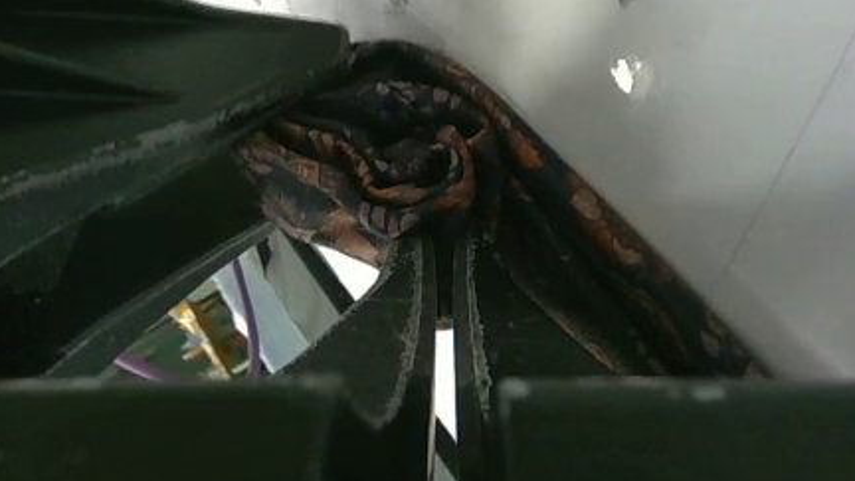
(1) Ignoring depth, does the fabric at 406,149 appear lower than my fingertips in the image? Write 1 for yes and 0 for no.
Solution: 0
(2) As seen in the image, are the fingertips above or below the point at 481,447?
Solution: above
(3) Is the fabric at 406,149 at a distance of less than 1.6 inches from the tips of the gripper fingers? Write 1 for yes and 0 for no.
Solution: 1
